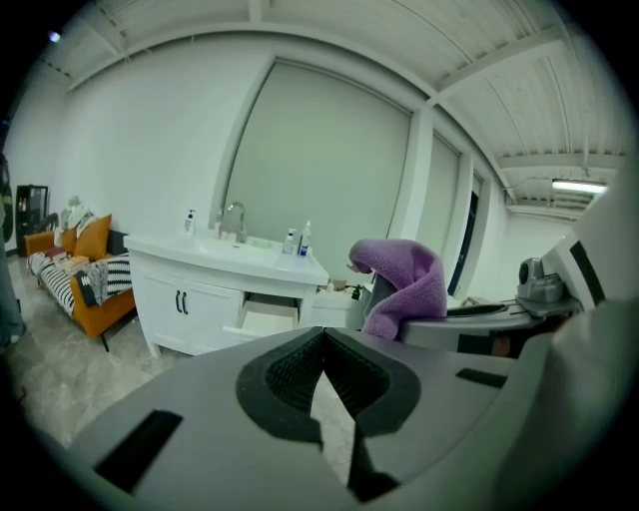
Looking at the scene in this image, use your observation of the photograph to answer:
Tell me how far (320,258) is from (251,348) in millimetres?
1299

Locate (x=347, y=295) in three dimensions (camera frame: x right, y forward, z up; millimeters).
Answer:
(241, 1350, -391)

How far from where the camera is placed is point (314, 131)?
42.29 inches

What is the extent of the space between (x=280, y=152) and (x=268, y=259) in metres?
0.893

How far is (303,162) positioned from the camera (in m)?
1.122

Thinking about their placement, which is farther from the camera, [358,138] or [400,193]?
[400,193]

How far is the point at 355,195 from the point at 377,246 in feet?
4.299

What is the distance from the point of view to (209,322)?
595 mm

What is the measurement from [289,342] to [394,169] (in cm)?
172.8

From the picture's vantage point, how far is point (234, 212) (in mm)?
1080

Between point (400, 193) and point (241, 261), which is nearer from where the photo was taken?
point (241, 261)

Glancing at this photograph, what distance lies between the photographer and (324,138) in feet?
3.641

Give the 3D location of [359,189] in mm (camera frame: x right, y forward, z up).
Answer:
(349, 1296, 591)

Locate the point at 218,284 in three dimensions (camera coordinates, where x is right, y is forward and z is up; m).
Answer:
(-0.449, 0.572, -0.136)

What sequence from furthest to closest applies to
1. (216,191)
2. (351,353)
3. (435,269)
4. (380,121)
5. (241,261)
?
(380,121) → (216,191) → (241,261) → (435,269) → (351,353)

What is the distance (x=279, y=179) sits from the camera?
43.71 inches

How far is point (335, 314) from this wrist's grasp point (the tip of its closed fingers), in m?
1.294

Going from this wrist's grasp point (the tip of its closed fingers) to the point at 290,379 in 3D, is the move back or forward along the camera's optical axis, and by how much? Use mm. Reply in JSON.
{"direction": "back", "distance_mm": 50}

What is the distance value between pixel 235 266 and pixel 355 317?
119.5 centimetres

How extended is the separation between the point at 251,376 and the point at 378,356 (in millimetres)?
54

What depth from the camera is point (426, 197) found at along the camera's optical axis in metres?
1.495

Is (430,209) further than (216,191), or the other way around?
(430,209)

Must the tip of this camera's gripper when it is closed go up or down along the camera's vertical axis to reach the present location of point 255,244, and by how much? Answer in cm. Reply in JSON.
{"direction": "up", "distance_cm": 11.5}

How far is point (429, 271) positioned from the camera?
0.360ft

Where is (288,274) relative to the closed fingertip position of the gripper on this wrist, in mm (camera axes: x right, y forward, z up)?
(-145, 491, -34)

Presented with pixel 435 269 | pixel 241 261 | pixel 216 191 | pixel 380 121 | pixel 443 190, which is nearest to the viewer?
pixel 435 269

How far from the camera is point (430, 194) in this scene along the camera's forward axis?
59.08 inches
